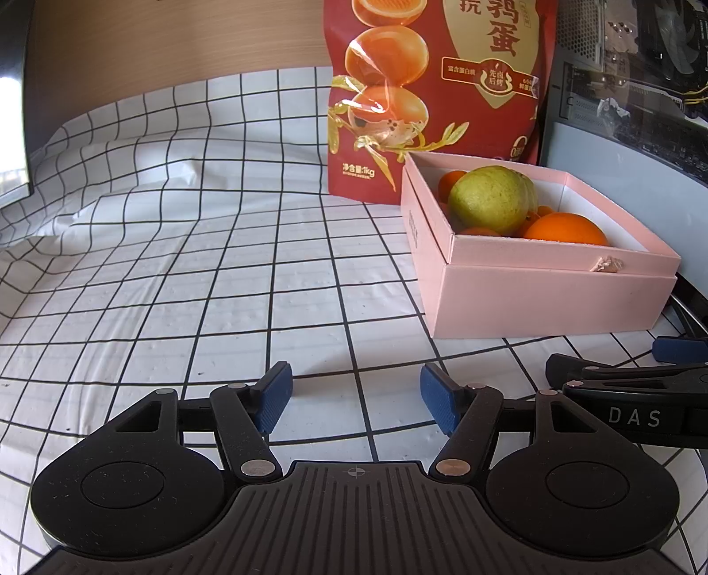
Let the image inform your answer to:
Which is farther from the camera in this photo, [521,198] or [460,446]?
[521,198]

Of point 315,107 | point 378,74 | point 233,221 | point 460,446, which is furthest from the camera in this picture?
point 315,107

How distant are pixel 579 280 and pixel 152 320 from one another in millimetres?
278

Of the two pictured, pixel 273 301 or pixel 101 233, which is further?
pixel 101 233

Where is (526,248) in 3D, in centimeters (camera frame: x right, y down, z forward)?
(8.9, -2.3, 15.5)

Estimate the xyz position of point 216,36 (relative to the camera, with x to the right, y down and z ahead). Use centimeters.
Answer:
(-17.5, -32.3, 29.8)

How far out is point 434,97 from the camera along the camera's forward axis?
0.938 feet

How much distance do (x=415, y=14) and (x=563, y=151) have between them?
23.7 cm

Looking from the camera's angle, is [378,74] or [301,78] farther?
[301,78]

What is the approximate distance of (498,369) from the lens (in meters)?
0.171

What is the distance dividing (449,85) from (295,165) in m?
0.199

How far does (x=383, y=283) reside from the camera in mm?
238

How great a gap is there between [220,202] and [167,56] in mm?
230

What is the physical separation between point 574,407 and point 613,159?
0.317m

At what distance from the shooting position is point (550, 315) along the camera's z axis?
7.04 inches

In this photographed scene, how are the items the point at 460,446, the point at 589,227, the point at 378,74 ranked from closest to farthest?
the point at 460,446, the point at 589,227, the point at 378,74

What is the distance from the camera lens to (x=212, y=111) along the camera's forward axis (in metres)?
0.354

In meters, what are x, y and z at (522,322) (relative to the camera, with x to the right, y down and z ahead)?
(0.102, 0.019, 0.183)

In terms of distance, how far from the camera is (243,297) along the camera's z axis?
224 millimetres

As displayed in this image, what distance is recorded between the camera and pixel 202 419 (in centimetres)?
8.5

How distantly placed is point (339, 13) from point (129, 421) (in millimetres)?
378

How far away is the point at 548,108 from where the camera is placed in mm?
332

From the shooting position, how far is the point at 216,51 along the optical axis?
0.311 metres
